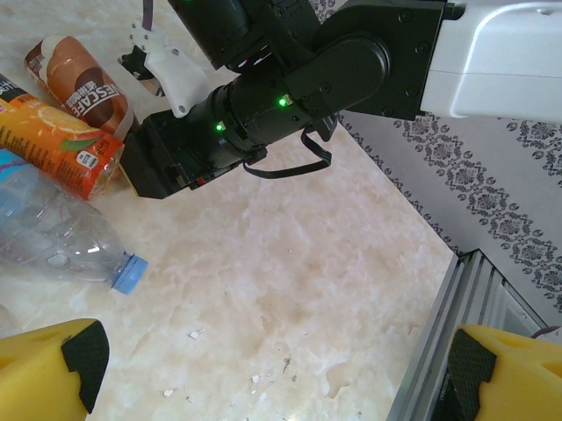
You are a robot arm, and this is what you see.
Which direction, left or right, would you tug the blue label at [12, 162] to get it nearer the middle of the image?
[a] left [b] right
b
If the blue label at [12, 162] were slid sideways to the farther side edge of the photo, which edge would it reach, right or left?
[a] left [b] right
b
